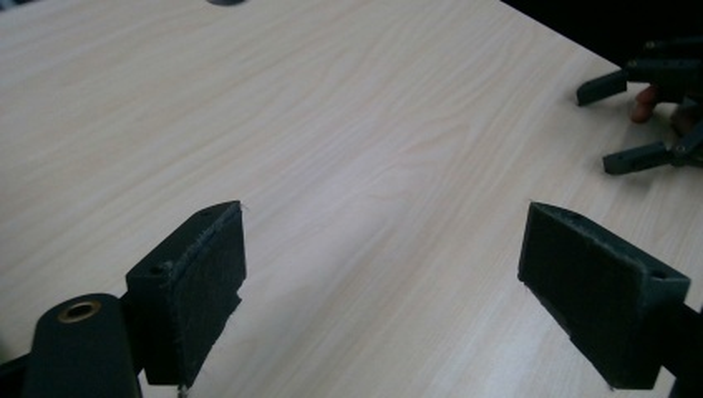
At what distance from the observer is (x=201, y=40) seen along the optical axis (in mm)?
331

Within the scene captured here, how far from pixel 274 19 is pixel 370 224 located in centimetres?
24.4

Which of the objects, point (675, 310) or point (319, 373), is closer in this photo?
point (675, 310)

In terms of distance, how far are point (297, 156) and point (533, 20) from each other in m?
0.346

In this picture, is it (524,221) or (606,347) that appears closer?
(606,347)

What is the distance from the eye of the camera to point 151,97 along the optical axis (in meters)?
0.290

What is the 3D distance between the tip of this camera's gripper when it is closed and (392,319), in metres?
0.134

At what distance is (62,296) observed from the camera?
8.20 inches

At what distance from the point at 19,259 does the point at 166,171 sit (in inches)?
3.83

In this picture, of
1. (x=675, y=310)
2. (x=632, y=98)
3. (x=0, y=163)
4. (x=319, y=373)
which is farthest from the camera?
(x=632, y=98)

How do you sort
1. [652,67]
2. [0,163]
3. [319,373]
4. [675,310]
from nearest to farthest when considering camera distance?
[675,310] < [319,373] < [0,163] < [652,67]

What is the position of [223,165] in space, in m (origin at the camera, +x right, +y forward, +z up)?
(-0.095, 0.267, 0.025)

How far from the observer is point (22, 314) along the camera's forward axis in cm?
20.1

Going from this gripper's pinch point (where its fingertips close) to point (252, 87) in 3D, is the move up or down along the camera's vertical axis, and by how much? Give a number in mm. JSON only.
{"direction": "up", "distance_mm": 105}

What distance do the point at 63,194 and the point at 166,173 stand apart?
0.065 meters

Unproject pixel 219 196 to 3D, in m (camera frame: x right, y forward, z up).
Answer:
(-0.093, 0.253, 0.002)

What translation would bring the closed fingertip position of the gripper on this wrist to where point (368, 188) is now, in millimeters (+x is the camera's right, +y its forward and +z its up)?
(3, 160, 16)

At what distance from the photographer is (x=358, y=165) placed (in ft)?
0.931

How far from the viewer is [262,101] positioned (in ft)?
0.997

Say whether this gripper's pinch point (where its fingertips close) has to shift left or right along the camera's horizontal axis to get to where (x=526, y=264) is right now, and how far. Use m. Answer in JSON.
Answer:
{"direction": "right", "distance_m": 0.036}

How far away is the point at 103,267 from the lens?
219 millimetres

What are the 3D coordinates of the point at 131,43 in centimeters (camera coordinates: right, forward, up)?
(-19.5, 31.7, 13.8)

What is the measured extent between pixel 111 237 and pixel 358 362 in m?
0.174

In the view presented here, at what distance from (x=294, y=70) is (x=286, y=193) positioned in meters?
0.132

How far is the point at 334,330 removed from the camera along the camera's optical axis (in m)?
0.219

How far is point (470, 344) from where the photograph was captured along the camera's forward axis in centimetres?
22.6

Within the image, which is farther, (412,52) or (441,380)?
(412,52)
